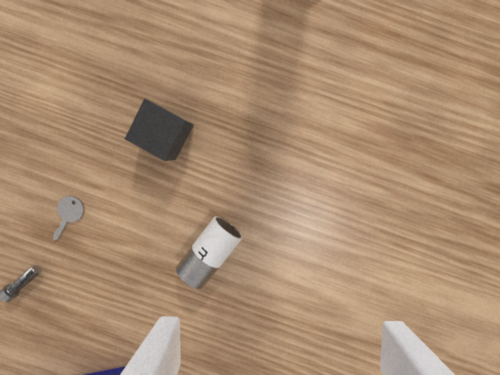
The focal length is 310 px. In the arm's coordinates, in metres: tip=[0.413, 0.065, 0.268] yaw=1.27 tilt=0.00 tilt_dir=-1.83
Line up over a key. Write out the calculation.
Key: pixel (69, 212)
Where the gripper would land: (264, 219)
Offset right in the picture ≈ -0.193 m
Offset up in the picture ≈ 0.003 m
Picture right, in the arm's axes = (cos(yaw), sin(yaw)) = (cos(1.27), sin(1.27)) = (0.296, 0.955)
Picture up, in the arm's axes = (-sin(yaw), cos(yaw)) = (-0.955, 0.296)
Move = offset right * picture right + offset up * picture up = -0.193 * (0.296, 0.955) + 0.003 * (-0.955, 0.296) = (-0.060, -0.183) m
Goal = tip + move = (0.413, 0.065) + (-0.060, -0.183) = (0.353, -0.118) m
Distance to move = sqrt((-0.060)^2 + (-0.183)^2) = 0.193 m
Lined up to begin with (within 0.02 m)? 0.193 >= 0.02, so no
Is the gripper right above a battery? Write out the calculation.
Battery: pixel (208, 253)
Where the gripper would land: (264, 219)
Offset right in the picture ≈ -0.051 m
Offset up in the picture ≈ -0.024 m
Picture right, in the arm's axes = (cos(yaw), sin(yaw)) = (cos(1.27), sin(1.27)) = (0.296, 0.955)
Picture up, in the arm's axes = (-sin(yaw), cos(yaw)) = (-0.955, 0.296)
Move = offset right * picture right + offset up * picture up = -0.051 * (0.296, 0.955) + (-0.024) * (-0.955, 0.296) = (0.008, -0.056) m
Goal = tip + move = (0.413, 0.065) + (0.008, -0.056) = (0.421, 0.009) m
Distance to move = sqrt(0.008^2 + (-0.056)^2) = 0.057 m
Lined up (within 0.02 m)? 0.057 >= 0.02, so no
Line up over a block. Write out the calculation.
Block: pixel (159, 131)
Where the gripper would land: (264, 219)
Offset right in the picture ≈ -0.091 m
Offset up in the picture ≈ 0.082 m
Picture right, in the arm's axes = (cos(yaw), sin(yaw)) = (cos(1.27), sin(1.27)) = (0.296, 0.955)
Picture up, in the arm's axes = (-sin(yaw), cos(yaw)) = (-0.955, 0.296)
Move = offset right * picture right + offset up * picture up = -0.091 * (0.296, 0.955) + 0.082 * (-0.955, 0.296) = (-0.105, -0.063) m
Goal = tip + move = (0.413, 0.065) + (-0.105, -0.063) = (0.308, 0.002) m
Distance to move = sqrt((-0.105)^2 + (-0.063)^2) = 0.122 m
Lined up to begin with (within 0.02 m)? 0.122 >= 0.02, so no
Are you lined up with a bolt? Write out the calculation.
Bolt: pixel (18, 284)
Where the gripper would land: (264, 219)
Offset right in the picture ≈ -0.240 m
Offset up in the picture ≈ -0.067 m
Picture right, in the arm's axes = (cos(yaw), sin(yaw)) = (cos(1.27), sin(1.27)) = (0.296, 0.955)
Picture up, in the arm's axes = (-sin(yaw), cos(yaw)) = (-0.955, 0.296)
Move = offset right * picture right + offset up * picture up = -0.240 * (0.296, 0.955) + (-0.067) * (-0.955, 0.296) = (-0.007, -0.249) m
Goal = tip + move = (0.413, 0.065) + (-0.007, -0.249) = (0.406, -0.184) m
Distance to move = sqrt((-0.007)^2 + (-0.249)^2) = 0.249 m
Lined up (within 0.02 m)? 0.249 >= 0.02, so no
